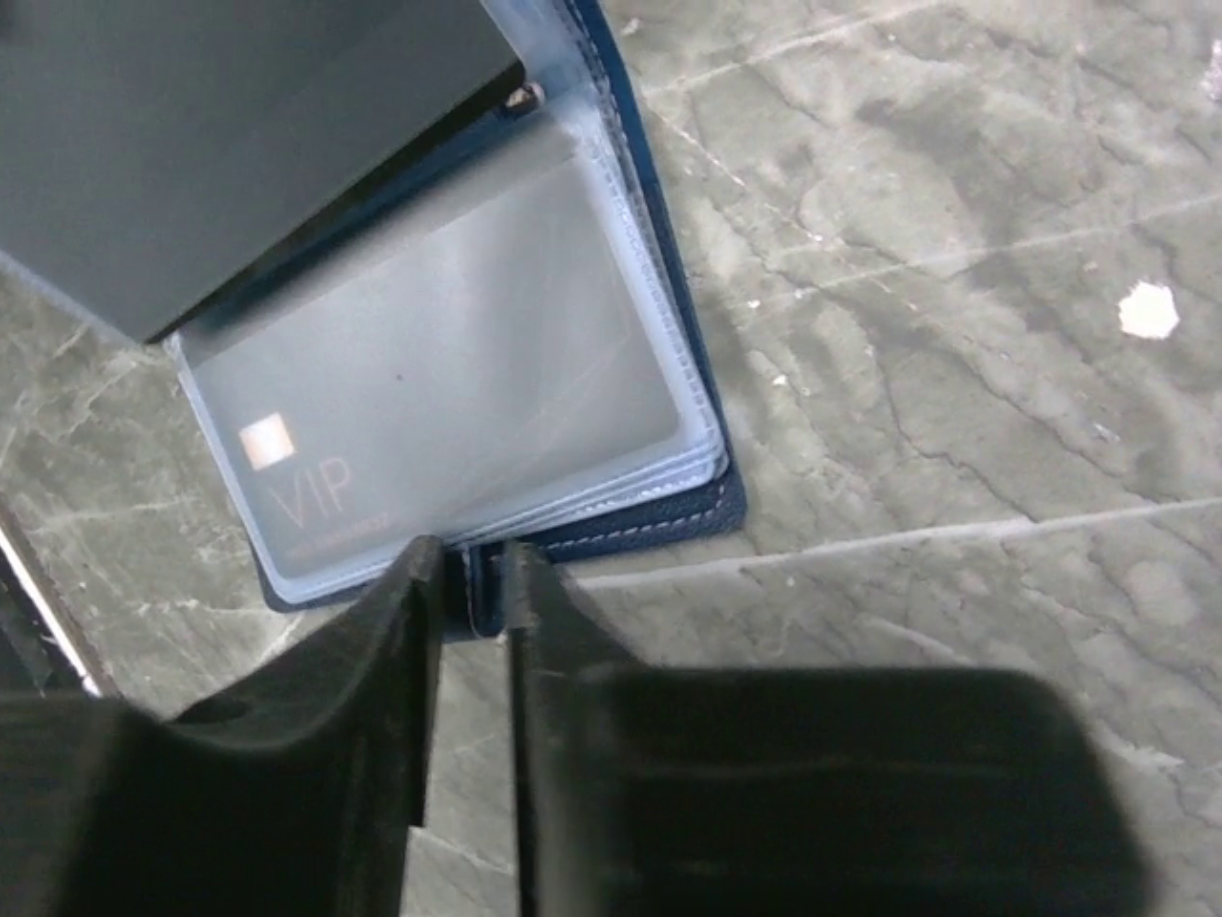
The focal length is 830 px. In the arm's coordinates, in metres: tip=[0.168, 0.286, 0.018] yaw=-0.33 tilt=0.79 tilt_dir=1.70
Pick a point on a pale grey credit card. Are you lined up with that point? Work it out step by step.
Pale grey credit card: at (434, 390)
Going straight down, the gripper lands at: (478, 556)
Offset right in the picture ≈ -0.007 m
Offset up in the picture ≈ 0.029 m
Picture right, in the arm's axes = (cos(yaw), sin(yaw)) = (cos(-0.33), sin(-0.33)) = (0.946, -0.324)
Picture up, in the arm's axes = (-sin(yaw), cos(yaw)) = (0.324, 0.946)
Move = offset right * picture right + offset up * picture up = -0.007 * (0.946, -0.324) + 0.029 * (0.324, 0.946) = (0.003, 0.030) m
Goal = tip + move = (0.168, 0.286) + (0.003, 0.030) = (0.171, 0.316) m
Length of the move = sqrt(0.003^2 + 0.030^2) = 0.030 m
Lined up (within 0.02 m)? 0.030 >= 0.02, so no
